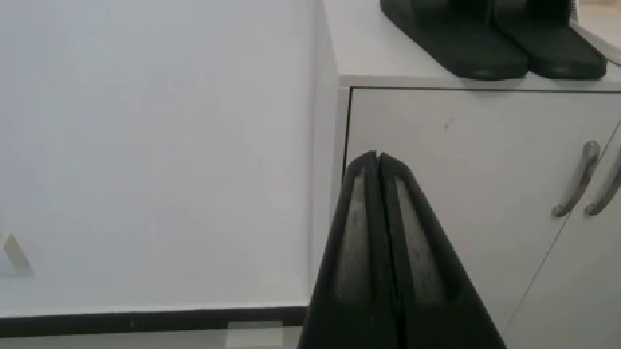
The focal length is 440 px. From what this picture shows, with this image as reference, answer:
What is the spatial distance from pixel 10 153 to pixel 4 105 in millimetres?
68

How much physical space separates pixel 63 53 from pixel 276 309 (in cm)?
50.2

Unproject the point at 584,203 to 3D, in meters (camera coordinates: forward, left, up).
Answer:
(0.338, -0.221, -0.023)

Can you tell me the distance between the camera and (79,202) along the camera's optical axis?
61.3cm

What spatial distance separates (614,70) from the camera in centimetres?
28.5

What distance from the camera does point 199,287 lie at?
2.380 feet

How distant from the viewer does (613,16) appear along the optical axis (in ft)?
1.095

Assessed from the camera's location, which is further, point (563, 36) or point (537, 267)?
point (537, 267)

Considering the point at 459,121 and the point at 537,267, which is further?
the point at 537,267

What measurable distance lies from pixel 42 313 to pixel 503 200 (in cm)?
75.4

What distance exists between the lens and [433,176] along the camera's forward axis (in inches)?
11.74

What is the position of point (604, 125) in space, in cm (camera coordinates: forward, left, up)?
(29.1, -20.4, 3.4)

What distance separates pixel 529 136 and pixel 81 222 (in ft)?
1.932

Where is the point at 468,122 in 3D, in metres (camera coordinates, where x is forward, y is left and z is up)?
(0.274, -0.101, 0.033)

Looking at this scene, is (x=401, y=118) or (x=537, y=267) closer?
(x=401, y=118)

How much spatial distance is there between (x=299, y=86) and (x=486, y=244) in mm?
282

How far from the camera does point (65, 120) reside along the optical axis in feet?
1.784

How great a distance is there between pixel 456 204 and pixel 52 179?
51.9 cm

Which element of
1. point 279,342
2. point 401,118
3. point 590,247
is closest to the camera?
point 401,118

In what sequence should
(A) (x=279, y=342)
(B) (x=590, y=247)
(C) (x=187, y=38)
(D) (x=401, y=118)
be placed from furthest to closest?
1. (A) (x=279, y=342)
2. (C) (x=187, y=38)
3. (B) (x=590, y=247)
4. (D) (x=401, y=118)

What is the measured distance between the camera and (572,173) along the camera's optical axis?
12.36 inches

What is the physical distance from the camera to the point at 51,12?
0.476 meters

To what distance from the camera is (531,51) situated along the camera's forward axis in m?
0.272
